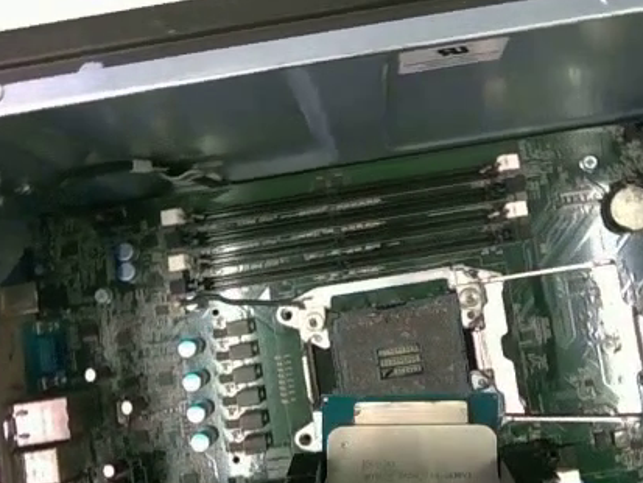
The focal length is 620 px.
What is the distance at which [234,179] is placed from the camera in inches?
11.34

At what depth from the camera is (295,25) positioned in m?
0.136

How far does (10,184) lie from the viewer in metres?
0.236

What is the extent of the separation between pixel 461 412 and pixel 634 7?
4.09 inches

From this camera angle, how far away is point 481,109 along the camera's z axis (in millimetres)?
231

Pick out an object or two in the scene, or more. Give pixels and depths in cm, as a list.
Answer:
- cpu cover (625, 313): 26.5 cm
- round silver battery (629, 204): 26.3 cm

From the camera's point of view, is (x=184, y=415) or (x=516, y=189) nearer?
(x=516, y=189)

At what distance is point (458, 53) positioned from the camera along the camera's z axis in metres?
0.171

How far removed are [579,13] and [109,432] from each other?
0.840 feet

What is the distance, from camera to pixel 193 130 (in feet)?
0.705

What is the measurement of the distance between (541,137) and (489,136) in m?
0.025

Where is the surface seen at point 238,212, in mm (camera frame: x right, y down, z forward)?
(-37, -13, 286)

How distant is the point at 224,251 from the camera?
0.284 meters

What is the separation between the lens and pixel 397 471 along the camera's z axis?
15.2 cm

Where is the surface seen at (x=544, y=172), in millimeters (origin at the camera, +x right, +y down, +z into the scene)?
(102, -32, 274)

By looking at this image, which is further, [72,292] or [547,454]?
[72,292]

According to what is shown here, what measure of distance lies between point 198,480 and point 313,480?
158mm

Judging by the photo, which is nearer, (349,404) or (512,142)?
(349,404)
